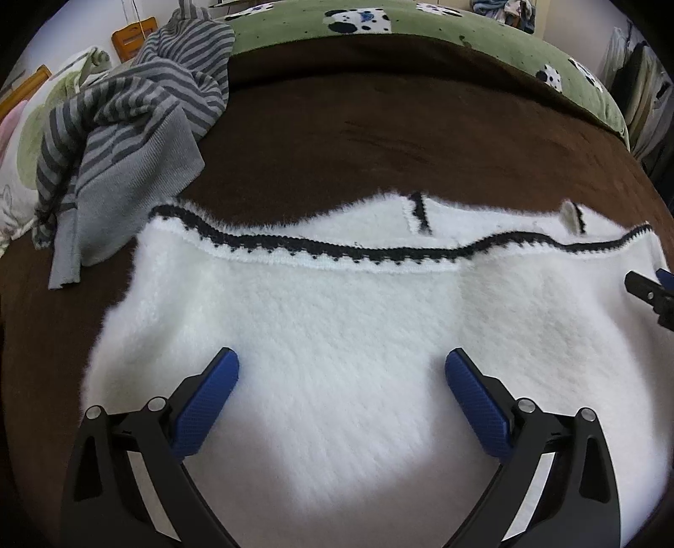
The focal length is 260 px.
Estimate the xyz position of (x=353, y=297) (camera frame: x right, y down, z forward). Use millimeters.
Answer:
(7, 9, 127)

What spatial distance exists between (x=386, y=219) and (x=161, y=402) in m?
0.141

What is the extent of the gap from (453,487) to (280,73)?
479 millimetres

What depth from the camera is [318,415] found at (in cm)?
10.3

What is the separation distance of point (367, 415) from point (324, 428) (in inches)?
0.78

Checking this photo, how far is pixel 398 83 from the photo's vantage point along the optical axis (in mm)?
288

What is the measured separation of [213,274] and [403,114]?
0.835ft

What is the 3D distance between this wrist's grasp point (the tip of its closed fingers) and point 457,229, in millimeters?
104

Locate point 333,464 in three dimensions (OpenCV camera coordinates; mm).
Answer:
(-2, 81, 92)

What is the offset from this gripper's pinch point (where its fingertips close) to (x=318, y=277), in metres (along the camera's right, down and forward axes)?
(-0.010, -0.036, 0.000)

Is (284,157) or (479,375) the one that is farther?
(284,157)

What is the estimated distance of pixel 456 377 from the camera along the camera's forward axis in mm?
98

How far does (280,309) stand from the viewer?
4.86 inches

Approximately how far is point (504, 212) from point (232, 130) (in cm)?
28.7

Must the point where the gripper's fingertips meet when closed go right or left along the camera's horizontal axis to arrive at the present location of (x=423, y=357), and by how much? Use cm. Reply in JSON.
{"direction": "right", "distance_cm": 4.1}

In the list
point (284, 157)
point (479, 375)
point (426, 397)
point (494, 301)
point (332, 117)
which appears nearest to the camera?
point (479, 375)

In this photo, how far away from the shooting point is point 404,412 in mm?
103

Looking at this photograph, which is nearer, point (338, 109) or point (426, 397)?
point (426, 397)

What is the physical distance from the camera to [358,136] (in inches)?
8.65

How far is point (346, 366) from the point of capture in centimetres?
11.3

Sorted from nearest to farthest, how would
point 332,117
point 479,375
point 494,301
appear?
point 479,375 < point 494,301 < point 332,117

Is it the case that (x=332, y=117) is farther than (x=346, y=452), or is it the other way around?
(x=332, y=117)

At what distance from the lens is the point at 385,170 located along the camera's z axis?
0.638ft

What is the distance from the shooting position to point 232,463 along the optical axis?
0.090 m

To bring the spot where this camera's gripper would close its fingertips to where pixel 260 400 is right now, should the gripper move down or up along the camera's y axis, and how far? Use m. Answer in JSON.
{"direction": "down", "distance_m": 0.021}

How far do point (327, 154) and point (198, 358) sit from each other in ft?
0.609

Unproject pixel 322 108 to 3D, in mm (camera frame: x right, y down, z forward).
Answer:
(-18, -197, 252)
